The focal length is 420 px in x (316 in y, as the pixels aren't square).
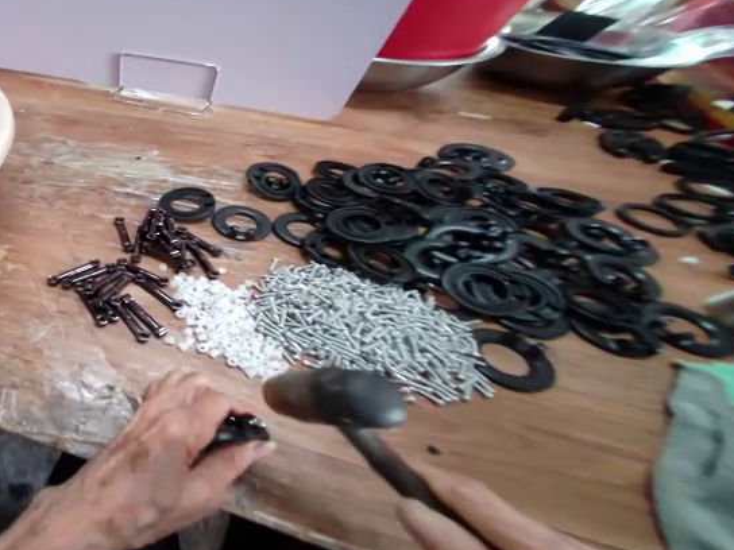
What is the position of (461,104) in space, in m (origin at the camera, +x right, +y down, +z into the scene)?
(0.144, -0.344, 0.799)

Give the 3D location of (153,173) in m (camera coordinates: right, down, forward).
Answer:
(-0.201, -0.142, 0.440)

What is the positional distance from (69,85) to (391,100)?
490 millimetres

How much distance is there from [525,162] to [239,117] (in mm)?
358

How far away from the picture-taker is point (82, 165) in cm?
40.3

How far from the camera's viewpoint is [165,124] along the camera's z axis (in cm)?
51.0

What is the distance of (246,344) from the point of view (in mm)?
358

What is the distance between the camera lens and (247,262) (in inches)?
16.36

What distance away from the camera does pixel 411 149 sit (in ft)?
2.145

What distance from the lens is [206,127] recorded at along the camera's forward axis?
1.752ft

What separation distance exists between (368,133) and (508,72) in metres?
0.378

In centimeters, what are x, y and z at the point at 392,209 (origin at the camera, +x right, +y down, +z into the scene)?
(2.8, -8.4, 50.5)

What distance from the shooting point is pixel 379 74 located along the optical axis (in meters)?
0.667

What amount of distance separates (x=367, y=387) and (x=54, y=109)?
1.836 ft

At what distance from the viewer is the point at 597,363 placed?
0.504 meters

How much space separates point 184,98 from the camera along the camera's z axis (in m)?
0.571
